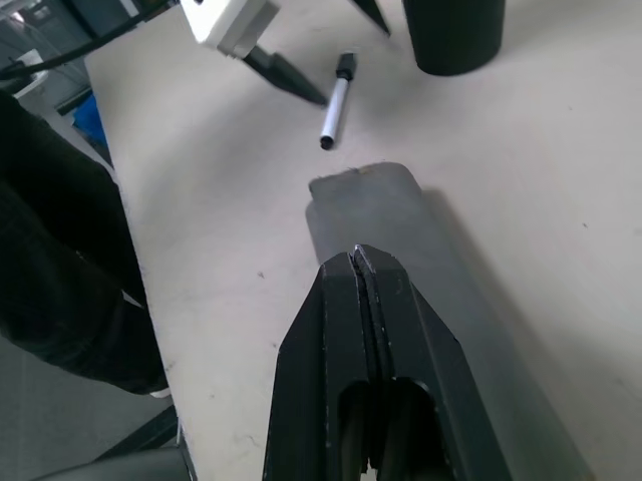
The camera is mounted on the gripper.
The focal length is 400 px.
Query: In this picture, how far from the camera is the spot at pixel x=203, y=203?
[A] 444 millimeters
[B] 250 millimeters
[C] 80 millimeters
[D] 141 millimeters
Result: [B]
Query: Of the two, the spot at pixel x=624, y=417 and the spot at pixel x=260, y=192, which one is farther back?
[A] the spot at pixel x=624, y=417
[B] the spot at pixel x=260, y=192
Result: [B]
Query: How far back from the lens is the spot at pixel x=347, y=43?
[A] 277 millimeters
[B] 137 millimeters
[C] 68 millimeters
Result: [A]
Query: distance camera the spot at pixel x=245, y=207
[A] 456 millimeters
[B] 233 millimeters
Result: [B]
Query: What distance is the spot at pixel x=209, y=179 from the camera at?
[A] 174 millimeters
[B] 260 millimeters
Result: [B]
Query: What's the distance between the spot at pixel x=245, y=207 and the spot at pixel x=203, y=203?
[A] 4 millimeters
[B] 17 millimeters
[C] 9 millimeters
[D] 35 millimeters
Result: [D]
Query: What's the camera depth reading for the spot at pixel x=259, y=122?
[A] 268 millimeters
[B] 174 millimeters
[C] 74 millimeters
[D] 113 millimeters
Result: [A]
